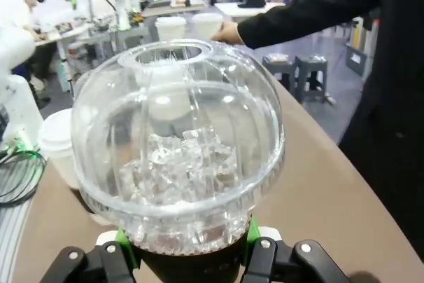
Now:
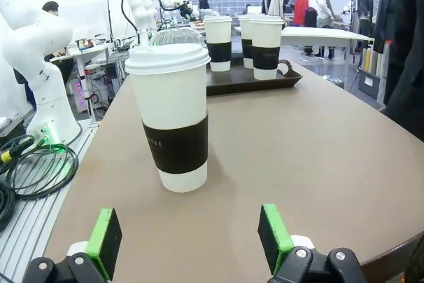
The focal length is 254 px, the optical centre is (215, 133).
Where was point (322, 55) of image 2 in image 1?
hidden
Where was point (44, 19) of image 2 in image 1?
[7, 33]
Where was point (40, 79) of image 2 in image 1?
[7, 94]
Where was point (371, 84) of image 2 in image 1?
[358, 61]
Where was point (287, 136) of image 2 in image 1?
hidden
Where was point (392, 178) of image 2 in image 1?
[300, 226]
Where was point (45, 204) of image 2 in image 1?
[20, 211]
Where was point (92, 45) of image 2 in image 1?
[71, 28]
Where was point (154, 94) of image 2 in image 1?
[59, 169]
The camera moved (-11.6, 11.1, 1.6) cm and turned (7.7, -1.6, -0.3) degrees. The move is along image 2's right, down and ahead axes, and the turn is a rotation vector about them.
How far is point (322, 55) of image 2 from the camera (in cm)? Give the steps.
Match in image 1: hidden, so can't triangulate
Estimated depth ≈ 497.4 cm
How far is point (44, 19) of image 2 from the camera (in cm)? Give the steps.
Match in image 1: (7, 33)
Lens distortion: too large to triangulate
Estimated depth ≈ 58.1 cm
